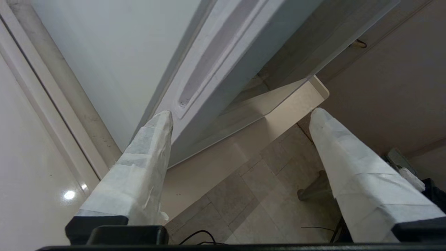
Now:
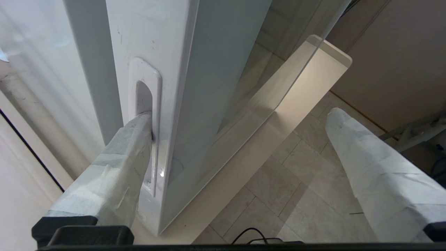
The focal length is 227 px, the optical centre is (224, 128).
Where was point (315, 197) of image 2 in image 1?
[264, 214]
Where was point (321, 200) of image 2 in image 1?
[269, 218]
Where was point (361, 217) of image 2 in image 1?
[299, 240]
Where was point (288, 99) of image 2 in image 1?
[276, 110]
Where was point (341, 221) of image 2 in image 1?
[282, 241]
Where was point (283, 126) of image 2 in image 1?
[269, 130]
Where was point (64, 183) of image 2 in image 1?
[71, 124]
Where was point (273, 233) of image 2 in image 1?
[220, 240]
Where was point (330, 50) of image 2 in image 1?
[315, 82]
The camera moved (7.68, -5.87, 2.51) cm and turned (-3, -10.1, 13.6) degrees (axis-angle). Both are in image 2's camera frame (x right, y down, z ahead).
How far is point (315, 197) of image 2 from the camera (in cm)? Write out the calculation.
Same point in image 1: (264, 214)
Lens distortion: small
Corrected for the turn = (264, 214) rotated by (3, 10.1, -13.6) degrees = (324, 188)
Disparity in x = 324 - 315 = 9 px, too small to triangulate
Depth ≈ 157.6 cm
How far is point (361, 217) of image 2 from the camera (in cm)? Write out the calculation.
Same point in image 1: (299, 240)
Lens distortion: small
Corrected for the turn = (299, 240) rotated by (3, 10.1, -13.6) degrees = (369, 208)
Disparity in y = 208 - 217 = -9 px, too small to triangulate
Depth ≈ 161.5 cm
